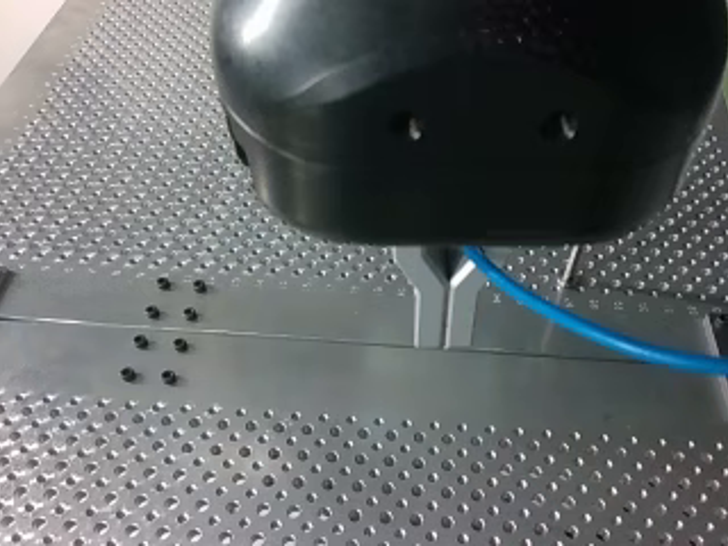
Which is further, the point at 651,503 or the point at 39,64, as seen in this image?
the point at 39,64

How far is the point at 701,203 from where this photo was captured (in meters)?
0.64

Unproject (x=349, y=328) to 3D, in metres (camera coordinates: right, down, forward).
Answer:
(-0.012, 0.044, 0.550)

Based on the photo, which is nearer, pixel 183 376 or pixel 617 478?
pixel 617 478

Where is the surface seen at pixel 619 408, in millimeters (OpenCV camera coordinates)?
(187, 99, 497)

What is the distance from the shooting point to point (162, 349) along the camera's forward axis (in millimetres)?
538

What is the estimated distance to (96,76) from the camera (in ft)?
2.59

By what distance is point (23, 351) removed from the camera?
53.8 centimetres

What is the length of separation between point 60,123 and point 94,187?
0.375ft

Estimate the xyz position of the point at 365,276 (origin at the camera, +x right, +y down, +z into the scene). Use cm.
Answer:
(0.1, 0.3, 58.8)

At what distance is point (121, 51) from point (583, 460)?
679 millimetres

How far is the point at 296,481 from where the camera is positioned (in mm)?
466

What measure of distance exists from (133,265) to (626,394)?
413 mm

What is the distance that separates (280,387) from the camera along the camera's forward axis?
20.18 inches

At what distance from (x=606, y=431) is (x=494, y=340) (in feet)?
0.35

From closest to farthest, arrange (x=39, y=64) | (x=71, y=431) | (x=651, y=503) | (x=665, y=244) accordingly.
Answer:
(x=651, y=503), (x=71, y=431), (x=665, y=244), (x=39, y=64)

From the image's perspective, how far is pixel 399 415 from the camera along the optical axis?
0.49 m

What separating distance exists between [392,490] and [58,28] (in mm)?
705

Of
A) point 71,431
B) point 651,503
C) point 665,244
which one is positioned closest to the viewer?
point 651,503

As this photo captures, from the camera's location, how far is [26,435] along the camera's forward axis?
0.49 meters

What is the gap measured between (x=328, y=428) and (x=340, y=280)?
0.14m

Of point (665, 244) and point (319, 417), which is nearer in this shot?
point (319, 417)

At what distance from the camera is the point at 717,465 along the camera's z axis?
46.5 cm
